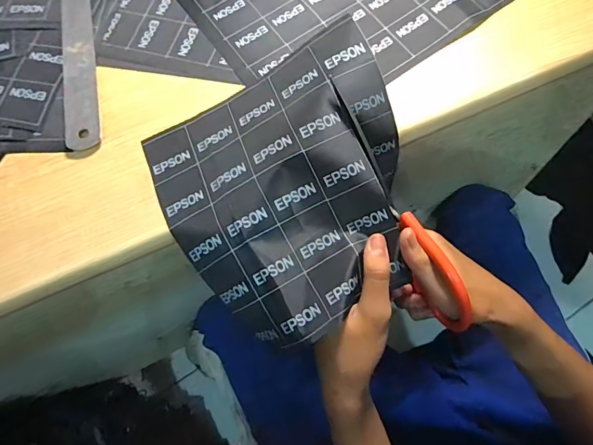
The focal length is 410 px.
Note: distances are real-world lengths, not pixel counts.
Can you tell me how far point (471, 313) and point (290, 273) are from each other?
0.14 meters

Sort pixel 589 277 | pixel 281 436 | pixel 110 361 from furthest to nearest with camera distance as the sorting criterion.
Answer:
1. pixel 589 277
2. pixel 110 361
3. pixel 281 436

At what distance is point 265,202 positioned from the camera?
302 mm

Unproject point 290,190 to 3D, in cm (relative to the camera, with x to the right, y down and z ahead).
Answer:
(-0.3, -2.3, 30.4)

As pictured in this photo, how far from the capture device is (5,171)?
1.188 ft

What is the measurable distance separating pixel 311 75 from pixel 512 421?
419mm

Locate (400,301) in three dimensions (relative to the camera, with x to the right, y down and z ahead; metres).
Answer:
(0.091, 0.069, 0.354)

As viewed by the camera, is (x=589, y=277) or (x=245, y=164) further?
(x=589, y=277)

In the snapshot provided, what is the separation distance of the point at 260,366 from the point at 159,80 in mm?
370

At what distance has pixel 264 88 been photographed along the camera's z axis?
33.4 cm

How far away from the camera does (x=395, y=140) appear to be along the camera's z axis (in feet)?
1.08

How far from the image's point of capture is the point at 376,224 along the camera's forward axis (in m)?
0.31

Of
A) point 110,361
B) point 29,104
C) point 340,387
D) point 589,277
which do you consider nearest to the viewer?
point 340,387

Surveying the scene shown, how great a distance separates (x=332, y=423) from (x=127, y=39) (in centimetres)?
37.6

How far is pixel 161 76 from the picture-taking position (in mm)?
372

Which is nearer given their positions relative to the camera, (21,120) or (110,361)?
(21,120)

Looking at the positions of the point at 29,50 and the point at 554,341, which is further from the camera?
the point at 29,50

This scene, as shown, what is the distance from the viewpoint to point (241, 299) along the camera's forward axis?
1.013 feet

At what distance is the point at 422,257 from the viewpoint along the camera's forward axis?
29.0 centimetres

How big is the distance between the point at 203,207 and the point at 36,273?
0.426 feet

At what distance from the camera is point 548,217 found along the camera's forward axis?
0.98 metres

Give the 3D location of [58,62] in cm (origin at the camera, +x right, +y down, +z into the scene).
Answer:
(-20.8, -14.1, 38.5)

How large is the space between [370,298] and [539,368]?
0.568 feet
